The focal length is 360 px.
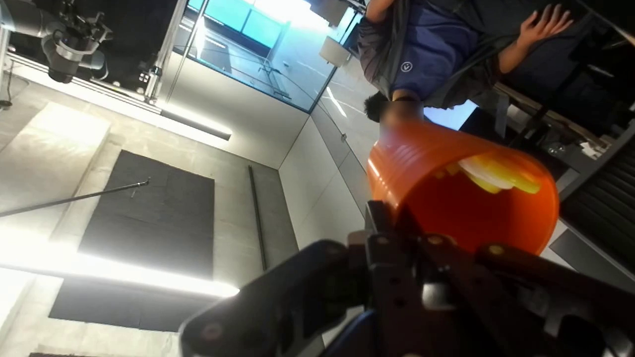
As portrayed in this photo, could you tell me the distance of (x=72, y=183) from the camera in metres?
3.333

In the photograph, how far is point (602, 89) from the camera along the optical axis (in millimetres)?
1604

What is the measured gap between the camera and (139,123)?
4.666m

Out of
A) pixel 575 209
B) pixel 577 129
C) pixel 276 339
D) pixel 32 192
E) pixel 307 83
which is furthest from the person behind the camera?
pixel 307 83

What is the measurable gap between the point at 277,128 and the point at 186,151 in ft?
4.499

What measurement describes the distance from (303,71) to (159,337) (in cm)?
395.0

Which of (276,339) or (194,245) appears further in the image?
(194,245)

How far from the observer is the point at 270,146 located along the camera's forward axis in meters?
5.596

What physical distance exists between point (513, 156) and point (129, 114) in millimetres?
5125

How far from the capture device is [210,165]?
15.944ft

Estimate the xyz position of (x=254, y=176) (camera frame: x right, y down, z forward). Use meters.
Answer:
(-0.939, -0.064, 5.264)

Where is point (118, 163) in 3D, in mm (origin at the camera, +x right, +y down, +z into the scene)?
(-2163, -187, 3924)

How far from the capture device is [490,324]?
0.263ft

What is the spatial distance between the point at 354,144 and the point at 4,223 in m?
3.330

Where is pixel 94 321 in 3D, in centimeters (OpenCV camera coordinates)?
(-158.6, 99.2, 257.3)

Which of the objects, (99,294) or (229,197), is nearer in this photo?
(99,294)

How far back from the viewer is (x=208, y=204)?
4257 millimetres

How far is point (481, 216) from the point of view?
0.663 ft

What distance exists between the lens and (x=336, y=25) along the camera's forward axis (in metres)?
4.437

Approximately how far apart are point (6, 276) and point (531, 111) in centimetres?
343.5

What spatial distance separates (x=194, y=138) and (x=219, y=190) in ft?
3.249

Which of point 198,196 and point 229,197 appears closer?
point 198,196

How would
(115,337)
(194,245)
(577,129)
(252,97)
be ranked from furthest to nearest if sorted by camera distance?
1. (252,97)
2. (194,245)
3. (115,337)
4. (577,129)
